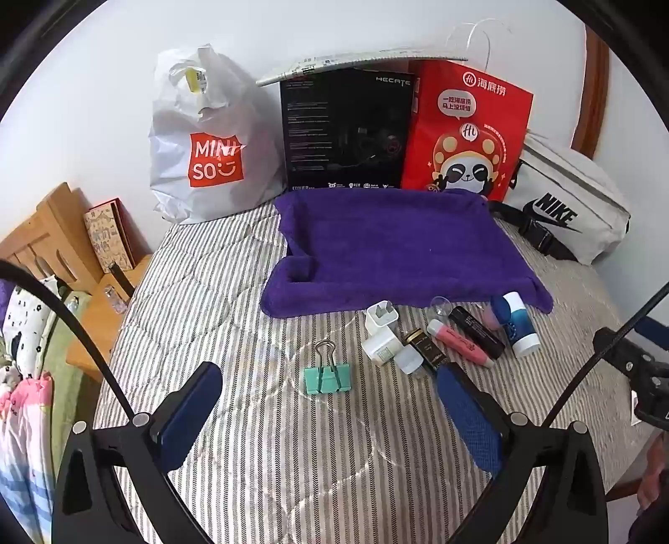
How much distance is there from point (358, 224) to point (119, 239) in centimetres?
64.8

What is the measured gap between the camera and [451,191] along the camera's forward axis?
15.98 inches

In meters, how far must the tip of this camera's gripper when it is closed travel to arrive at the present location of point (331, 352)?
0.126

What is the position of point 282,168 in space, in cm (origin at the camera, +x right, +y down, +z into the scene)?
(-8.7, -22.0, 42.6)

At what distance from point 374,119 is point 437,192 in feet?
0.540

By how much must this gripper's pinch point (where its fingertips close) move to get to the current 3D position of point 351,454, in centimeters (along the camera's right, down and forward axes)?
(1.8, 10.7, 5.9)

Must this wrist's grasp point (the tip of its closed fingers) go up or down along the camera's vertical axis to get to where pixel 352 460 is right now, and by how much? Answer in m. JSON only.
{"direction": "down", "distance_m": 0.111}

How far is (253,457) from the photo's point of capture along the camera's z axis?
185mm

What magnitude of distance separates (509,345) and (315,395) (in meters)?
0.236

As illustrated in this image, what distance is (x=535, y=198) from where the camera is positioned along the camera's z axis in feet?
1.209

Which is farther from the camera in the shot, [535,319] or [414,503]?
[535,319]

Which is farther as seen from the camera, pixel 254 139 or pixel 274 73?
pixel 254 139

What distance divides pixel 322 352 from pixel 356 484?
136 mm

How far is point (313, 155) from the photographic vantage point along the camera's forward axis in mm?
391

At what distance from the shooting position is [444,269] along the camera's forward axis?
1.066 feet

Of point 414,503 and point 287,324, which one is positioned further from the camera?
point 287,324

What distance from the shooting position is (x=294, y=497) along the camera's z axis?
6.38 inches

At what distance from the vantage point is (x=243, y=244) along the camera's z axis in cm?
36.6

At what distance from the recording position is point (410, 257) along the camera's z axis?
339 millimetres

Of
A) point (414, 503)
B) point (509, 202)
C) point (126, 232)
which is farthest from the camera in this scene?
point (126, 232)

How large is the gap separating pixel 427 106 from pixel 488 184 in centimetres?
20.2

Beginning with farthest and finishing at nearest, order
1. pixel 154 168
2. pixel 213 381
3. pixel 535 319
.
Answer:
pixel 154 168 > pixel 535 319 > pixel 213 381

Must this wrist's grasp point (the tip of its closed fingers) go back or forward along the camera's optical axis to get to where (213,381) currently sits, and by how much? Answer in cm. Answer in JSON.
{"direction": "back", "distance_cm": 3.7}

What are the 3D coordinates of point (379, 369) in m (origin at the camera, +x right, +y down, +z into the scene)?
(0.049, 0.078, 0.243)

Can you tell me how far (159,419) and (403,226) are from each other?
38.9 centimetres

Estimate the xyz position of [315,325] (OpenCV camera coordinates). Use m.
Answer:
(-0.016, 0.038, 0.277)

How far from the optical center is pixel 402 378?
236mm
